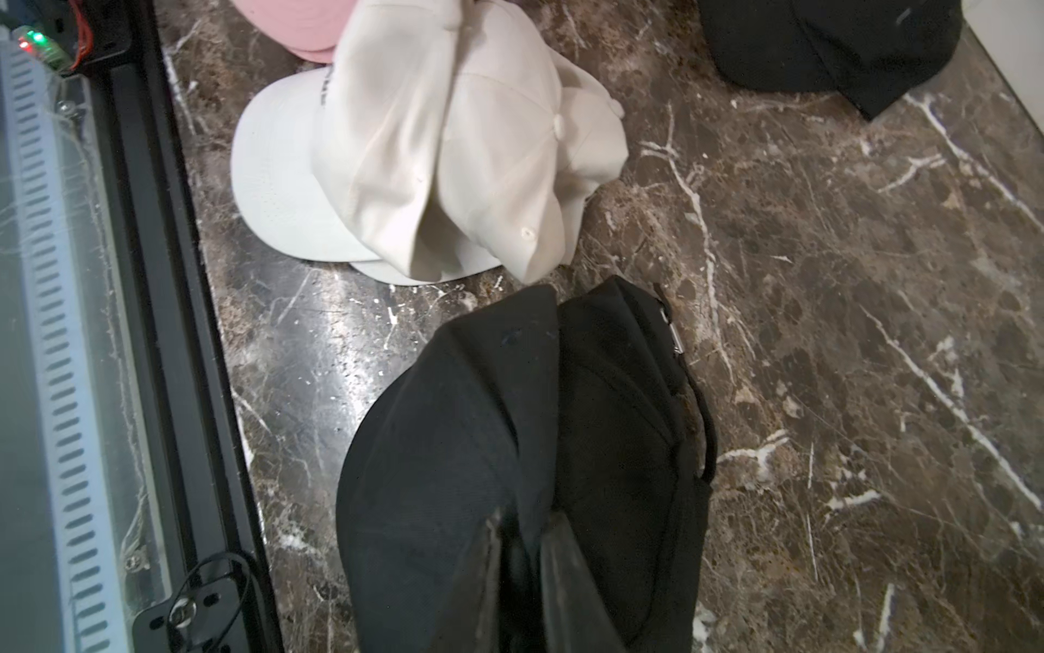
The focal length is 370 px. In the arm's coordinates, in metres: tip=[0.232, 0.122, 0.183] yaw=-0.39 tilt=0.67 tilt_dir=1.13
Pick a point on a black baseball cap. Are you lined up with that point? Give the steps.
Black baseball cap: pixel (864, 48)
Spot straight below the gripper: (512, 451)
Gap right in the image: about 0.277 m
Gap up in the image: about 0.292 m
Image right, in the arm's axes = (cos(yaw), sin(yaw)) = (cos(-0.39), sin(-0.39)) = (0.925, -0.380)
Image up, in the arm's axes = (-sin(yaw), cos(yaw)) = (0.380, 0.925)
Move = gap right * image right + gap up * image up = 0.277 * (0.925, -0.380) + 0.292 * (0.380, 0.925) = (0.367, 0.165) m
Target = tip + move = (0.232, 0.122) + (0.367, 0.165) = (0.599, 0.287) m
Length of the move = sqrt(0.367^2 + 0.165^2) = 0.402 m
Lined up (within 0.02 m)? 0.402 >= 0.02, so no
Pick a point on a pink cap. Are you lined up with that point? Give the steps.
Pink cap: pixel (302, 23)
Spot straight below the gripper: (512, 451)
Gap right in the image: about -0.174 m
Gap up in the image: about 0.309 m
Image right, in the arm's axes = (cos(yaw), sin(yaw)) = (cos(-0.39), sin(-0.39)) = (0.925, -0.380)
Image up, in the arm's axes = (-sin(yaw), cos(yaw)) = (0.380, 0.925)
Move = gap right * image right + gap up * image up = -0.174 * (0.925, -0.380) + 0.309 * (0.380, 0.925) = (-0.044, 0.352) m
Target = tip + move = (0.232, 0.122) + (-0.044, 0.352) = (0.188, 0.474) m
Length of the move = sqrt((-0.044)^2 + 0.352^2) = 0.355 m
Lined up (within 0.02 m)? 0.355 >= 0.02, so no
